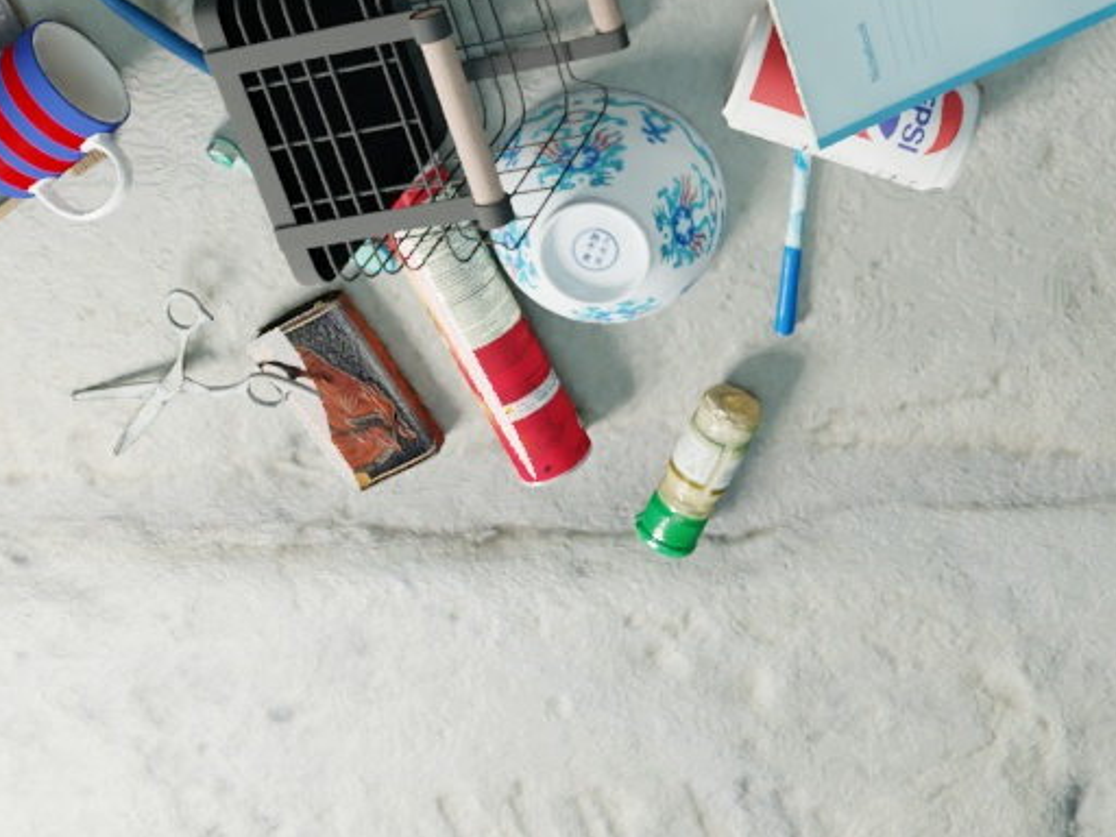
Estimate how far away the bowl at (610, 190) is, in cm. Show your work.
Edge pixels: (603, 86), (603, 325)
True size across the view ≈ 13.8 cm
Size in the image = 325 - 86 = 239 px
Focal length ≈ 2000 px
Depth = focal length · true size / size in the image = 2000 · 13.8 / 239 = 115.5 cm
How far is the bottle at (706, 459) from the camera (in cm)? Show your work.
Edge pixels: (744, 389), (656, 552)
True size across the view ≈ 11.4 cm
Size in the image = √((744 - 656)² + (552 - 389)²) = 185 px
Depth = focal length · true size / size in the image = 2000 · 11.4 / 185 = 123.2 cm
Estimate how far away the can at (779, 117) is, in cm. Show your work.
Edge pixels: (736, 67), (971, 144)
True size across the view ≈ 13.7 cm
Size in the image = √((971 - 736)² + (144 - 67)²) = 247 px
Depth = focal length · true size / size in the image = 2000 · 13.7 / 247 = 110.9 cm
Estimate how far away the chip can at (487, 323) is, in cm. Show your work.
Edge pixels: (409, 187), (565, 474)
True size across the view ≈ 19.6 cm
Size in the image = √((565 - 409)² + (474 - 187)²) = 327 px
Depth = focal length · true size / size in the image = 2000 · 19.6 / 327 = 119.9 cm
